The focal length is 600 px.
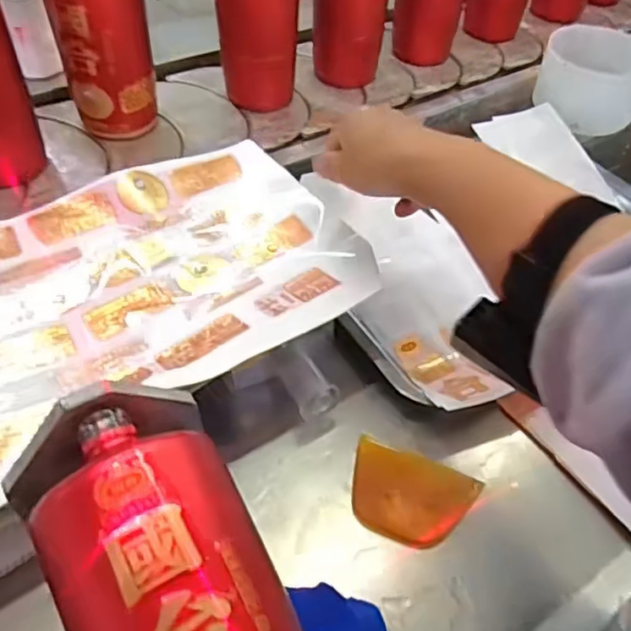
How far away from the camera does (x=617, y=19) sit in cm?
89.7

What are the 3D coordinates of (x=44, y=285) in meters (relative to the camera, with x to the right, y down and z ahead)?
(-0.193, -0.022, 0.441)

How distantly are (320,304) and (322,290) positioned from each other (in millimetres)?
15

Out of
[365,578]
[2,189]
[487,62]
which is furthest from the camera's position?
[487,62]

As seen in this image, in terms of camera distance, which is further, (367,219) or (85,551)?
(367,219)

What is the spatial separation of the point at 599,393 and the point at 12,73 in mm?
525

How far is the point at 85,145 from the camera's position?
609mm

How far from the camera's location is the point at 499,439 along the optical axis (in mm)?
422

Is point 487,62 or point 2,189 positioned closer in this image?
point 2,189

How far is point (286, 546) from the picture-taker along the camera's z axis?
1.239 ft

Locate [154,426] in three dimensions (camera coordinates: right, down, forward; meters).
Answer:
(-0.085, 0.059, 0.328)

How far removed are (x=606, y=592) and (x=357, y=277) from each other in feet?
0.84

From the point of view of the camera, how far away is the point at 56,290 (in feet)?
1.44

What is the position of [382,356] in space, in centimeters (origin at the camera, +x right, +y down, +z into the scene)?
(5.2, 3.1, 45.4)

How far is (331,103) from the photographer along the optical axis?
27.03 inches

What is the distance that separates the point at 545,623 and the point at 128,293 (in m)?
0.35

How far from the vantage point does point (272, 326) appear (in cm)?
41.2

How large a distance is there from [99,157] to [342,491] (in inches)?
16.13

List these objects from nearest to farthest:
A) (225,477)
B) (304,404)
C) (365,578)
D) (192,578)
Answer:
(192,578) < (225,477) < (365,578) < (304,404)

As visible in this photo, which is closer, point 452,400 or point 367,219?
point 452,400

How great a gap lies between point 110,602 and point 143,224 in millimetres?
321

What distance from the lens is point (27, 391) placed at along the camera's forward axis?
38.3 centimetres

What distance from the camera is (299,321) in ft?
1.35
